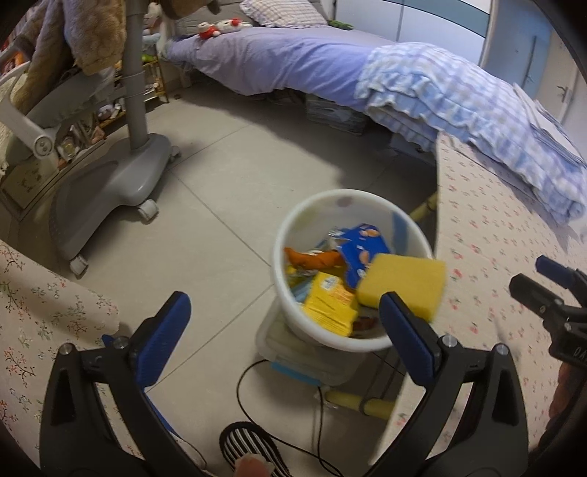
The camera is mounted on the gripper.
Input: Roughly how far is the spot at pixel (112, 219) from the spot at pixel (286, 336) in the actual scene?
(A) 119.4 centimeters
(B) 69.6 centimeters
Output: (B) 69.6 centimeters
Input: How far away does the spot at pixel (286, 336) sit from the point where this was shot?
(A) 16.2 centimeters
(B) 33.9 centimeters
(C) 71.2 centimeters
Output: (B) 33.9 centimeters
Input: At what distance from the camera does the spot at pixel (411, 399) appear?
(A) 8.9 centimeters
(B) 6.0 centimeters
(C) 13.2 centimeters
(D) 19.6 centimeters
Output: (C) 13.2 centimeters
